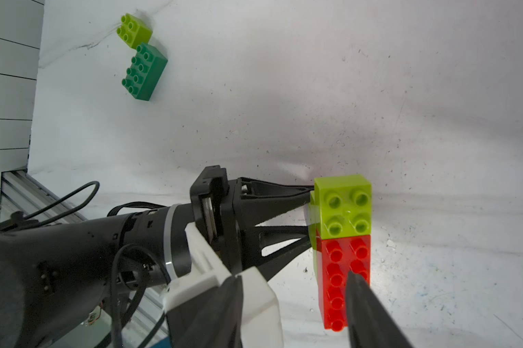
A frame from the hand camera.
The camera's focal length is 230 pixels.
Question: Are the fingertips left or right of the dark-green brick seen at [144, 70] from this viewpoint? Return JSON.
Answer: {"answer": "right"}

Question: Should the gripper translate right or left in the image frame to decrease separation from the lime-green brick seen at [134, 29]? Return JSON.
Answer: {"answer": "left"}

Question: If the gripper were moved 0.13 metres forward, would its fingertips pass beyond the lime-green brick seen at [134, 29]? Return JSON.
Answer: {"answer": false}

